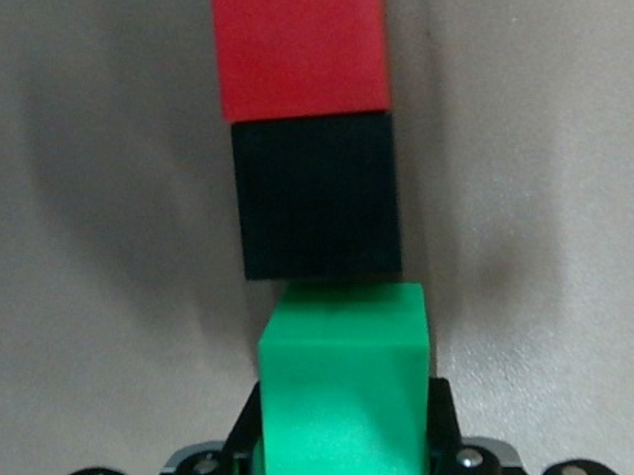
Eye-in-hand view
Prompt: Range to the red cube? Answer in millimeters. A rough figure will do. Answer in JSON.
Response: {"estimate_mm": 121}

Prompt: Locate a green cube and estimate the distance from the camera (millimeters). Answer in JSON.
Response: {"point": [346, 384], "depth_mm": 127}

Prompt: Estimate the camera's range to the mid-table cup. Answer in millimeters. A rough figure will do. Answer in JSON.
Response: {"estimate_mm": null}

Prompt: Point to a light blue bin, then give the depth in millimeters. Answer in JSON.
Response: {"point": null, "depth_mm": null}

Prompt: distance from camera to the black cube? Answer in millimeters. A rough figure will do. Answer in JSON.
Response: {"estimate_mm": 127}

